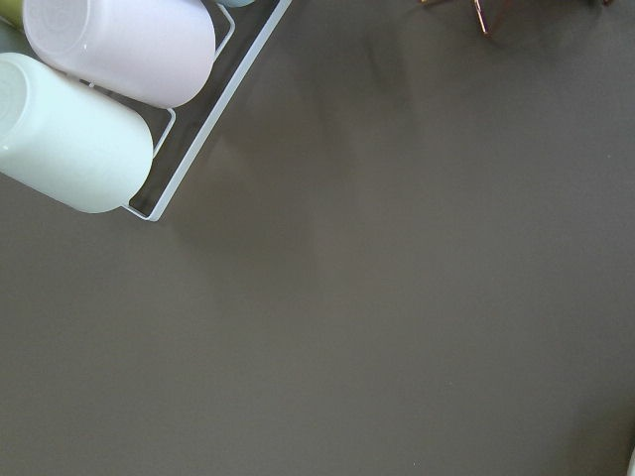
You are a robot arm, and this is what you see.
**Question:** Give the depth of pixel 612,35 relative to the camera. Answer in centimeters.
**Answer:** Maybe 34.7 cm.

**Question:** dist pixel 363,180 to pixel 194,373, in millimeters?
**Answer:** ~203 mm

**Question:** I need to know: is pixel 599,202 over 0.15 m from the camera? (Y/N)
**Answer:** Y.

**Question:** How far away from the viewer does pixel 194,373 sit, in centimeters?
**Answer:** It's 36.8 cm away.

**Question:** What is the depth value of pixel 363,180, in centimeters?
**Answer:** Maybe 36.2 cm.

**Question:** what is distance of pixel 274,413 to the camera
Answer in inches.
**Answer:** It's 14.1 in away.

